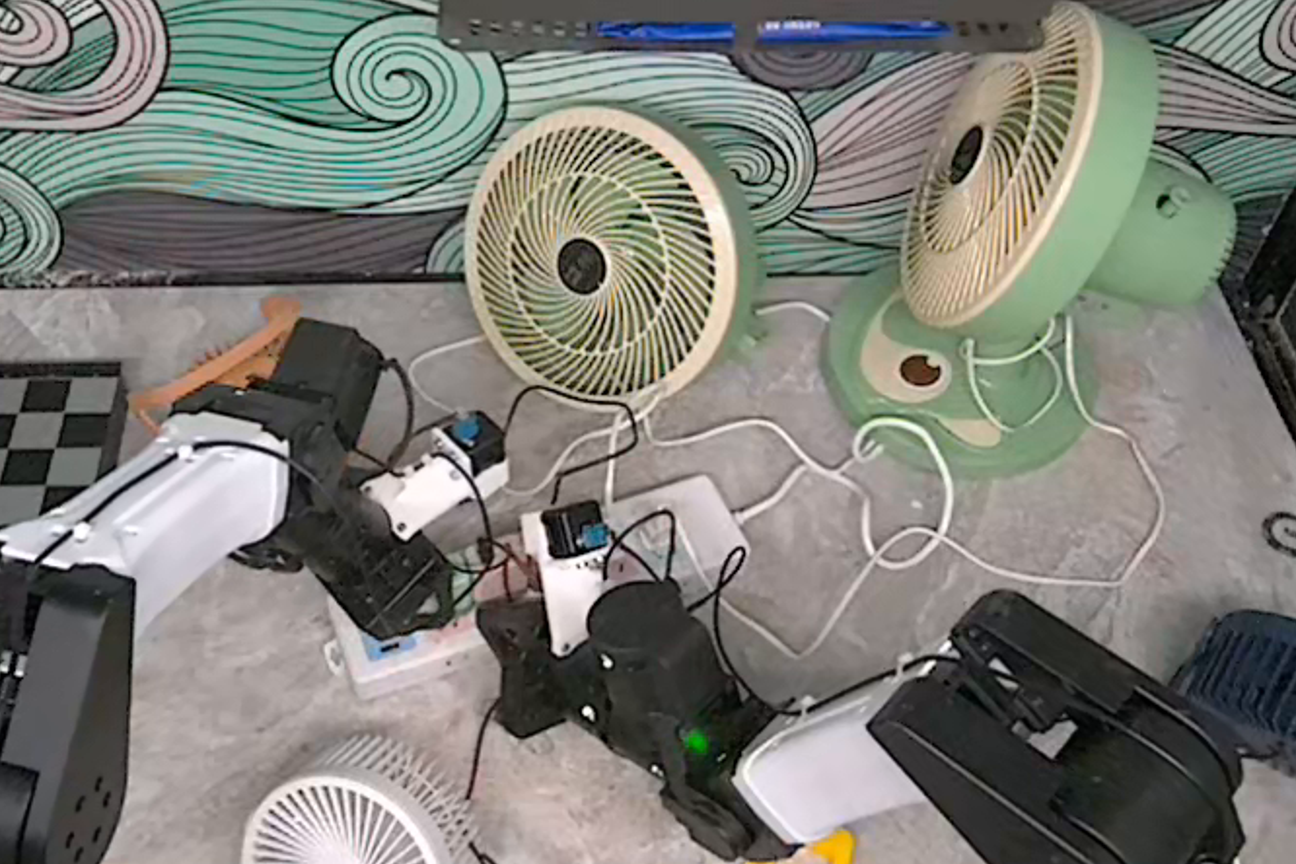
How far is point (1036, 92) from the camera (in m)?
0.928
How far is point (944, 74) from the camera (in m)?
1.121
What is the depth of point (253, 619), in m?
1.020
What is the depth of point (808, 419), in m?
1.137
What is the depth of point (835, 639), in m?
0.993
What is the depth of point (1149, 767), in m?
0.560
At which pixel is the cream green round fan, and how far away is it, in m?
(613, 255), 1.052 m
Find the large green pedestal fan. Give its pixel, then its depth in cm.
(1044, 201), 87.6 cm
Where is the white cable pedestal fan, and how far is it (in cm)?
(968, 362), 110.4 cm
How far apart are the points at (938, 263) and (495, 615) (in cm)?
38.9
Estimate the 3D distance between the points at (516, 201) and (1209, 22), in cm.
54.8
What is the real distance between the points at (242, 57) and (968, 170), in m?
0.554
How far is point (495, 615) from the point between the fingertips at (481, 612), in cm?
2.7
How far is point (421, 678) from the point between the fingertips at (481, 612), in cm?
6.1
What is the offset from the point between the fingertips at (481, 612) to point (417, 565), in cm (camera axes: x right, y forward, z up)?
-3.5, -11.4, 4.6
